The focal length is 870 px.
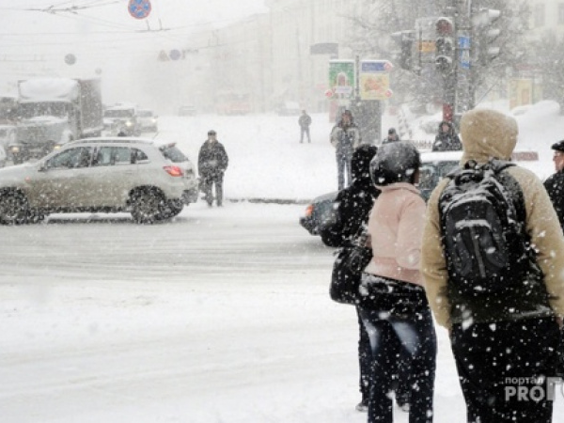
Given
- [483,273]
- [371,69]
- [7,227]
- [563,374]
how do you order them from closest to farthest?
[483,273] → [563,374] → [7,227] → [371,69]

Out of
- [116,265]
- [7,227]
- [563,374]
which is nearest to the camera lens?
[563,374]

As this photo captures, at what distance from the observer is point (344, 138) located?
21806 millimetres

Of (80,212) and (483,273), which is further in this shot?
(80,212)

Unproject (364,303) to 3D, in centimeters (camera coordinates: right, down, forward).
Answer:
(46, 51, 484)

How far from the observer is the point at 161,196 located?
17.8 m

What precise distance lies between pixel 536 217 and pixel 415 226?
1130 millimetres

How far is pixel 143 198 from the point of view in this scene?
17813 mm

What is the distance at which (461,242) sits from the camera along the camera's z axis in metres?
3.56

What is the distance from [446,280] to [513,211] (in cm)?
43

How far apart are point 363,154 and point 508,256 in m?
1.83

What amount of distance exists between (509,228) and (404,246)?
1.13 meters

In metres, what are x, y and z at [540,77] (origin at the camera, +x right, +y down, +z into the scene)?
(18.38, -9.54, 61.31)

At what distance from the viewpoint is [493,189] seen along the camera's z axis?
359 centimetres

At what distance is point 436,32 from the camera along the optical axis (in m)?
18.3

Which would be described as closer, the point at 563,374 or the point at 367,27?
the point at 563,374

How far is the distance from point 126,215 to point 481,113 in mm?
16541

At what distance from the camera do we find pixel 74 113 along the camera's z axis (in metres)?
35.2

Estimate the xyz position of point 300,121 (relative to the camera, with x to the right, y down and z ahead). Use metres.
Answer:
(0.94, -4.58, 44.30)

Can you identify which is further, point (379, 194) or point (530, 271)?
point (379, 194)

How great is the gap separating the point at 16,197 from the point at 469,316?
612 inches

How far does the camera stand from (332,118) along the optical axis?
52057 mm

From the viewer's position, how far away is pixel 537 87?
65.9m
